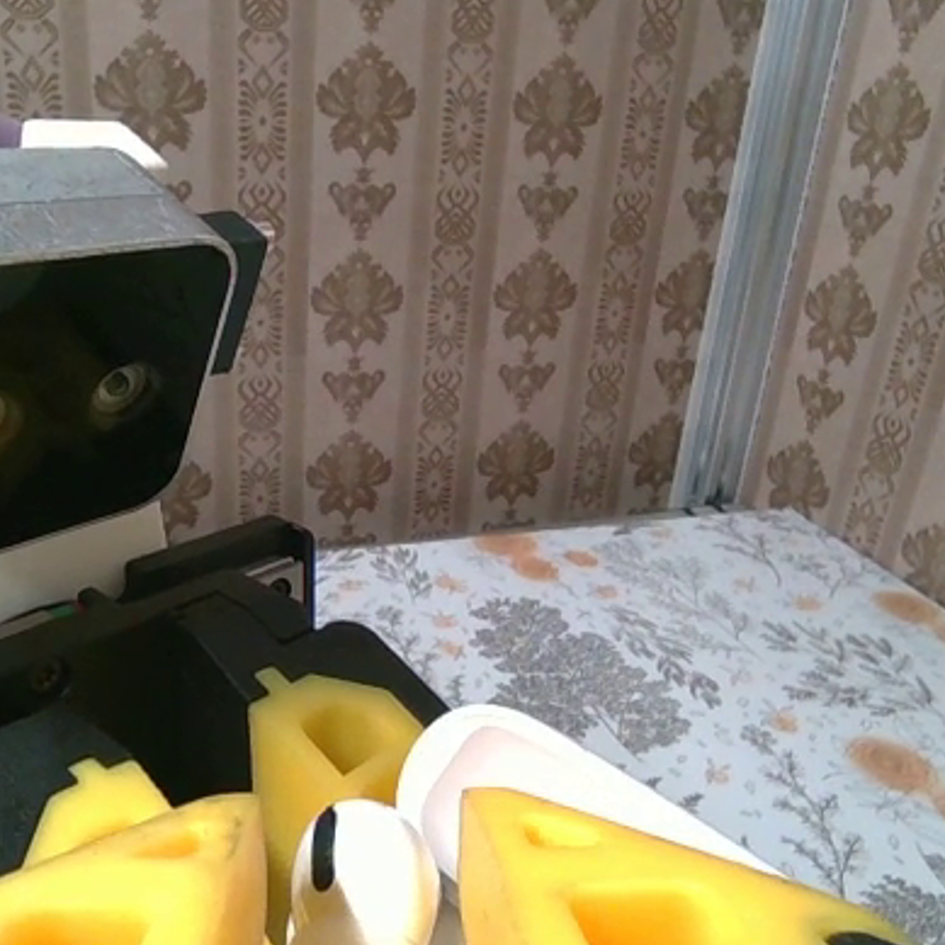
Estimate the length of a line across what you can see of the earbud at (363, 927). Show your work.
Actual size ~ 1.3 cm
Edge pixels: (293, 913), (428, 940)
Size in pixels = sqrt((428 - 293)**2 + (940 - 913)**2) = 138 px
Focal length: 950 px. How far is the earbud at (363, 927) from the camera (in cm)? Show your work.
Depth = focal length * actual size / size in pixels = 950 * 1.3 / 138 = 8.9 cm
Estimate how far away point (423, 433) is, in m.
0.746
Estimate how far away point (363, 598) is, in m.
0.606
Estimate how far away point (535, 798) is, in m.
0.086
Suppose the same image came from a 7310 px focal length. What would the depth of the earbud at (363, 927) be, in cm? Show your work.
Depth = focal length * actual size / size in pixels = 7310 * 1.3 / 138 = 68.9 cm
